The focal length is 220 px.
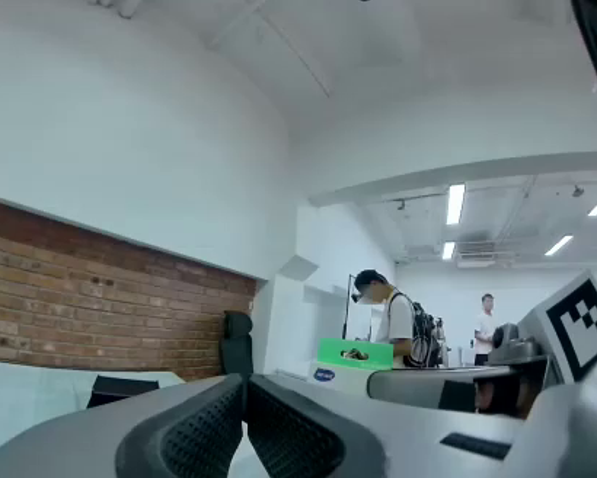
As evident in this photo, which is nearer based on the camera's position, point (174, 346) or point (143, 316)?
point (143, 316)

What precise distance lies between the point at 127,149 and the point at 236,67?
132.3cm

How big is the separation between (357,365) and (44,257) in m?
1.159

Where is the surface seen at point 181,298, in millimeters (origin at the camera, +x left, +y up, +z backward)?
(669, -338, -1115)

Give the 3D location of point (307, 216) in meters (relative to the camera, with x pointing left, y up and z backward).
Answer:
(-0.078, 0.182, -1.810)

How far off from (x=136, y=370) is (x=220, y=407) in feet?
4.020

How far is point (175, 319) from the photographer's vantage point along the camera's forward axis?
41.75 inches

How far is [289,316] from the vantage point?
1.690 meters

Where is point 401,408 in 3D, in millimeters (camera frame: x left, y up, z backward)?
(-42, -60, -67)

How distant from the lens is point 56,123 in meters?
0.529

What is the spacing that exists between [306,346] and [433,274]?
521.2cm

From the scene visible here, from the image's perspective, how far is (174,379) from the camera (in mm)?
838

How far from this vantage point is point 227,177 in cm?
137.3

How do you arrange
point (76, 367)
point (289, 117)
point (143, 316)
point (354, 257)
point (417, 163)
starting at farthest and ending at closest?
point (354, 257) > point (289, 117) > point (417, 163) > point (143, 316) > point (76, 367)

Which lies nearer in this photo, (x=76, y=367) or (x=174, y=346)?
(x=76, y=367)

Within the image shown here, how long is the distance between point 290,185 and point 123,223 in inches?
52.66

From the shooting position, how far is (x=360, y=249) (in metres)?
3.662

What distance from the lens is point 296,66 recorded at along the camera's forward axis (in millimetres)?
1661

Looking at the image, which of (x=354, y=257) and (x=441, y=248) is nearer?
(x=354, y=257)

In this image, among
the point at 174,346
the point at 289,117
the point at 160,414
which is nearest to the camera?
the point at 160,414

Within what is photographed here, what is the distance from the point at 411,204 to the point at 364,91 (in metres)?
2.372

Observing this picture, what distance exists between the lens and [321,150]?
1.899 metres

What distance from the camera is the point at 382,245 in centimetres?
517.8
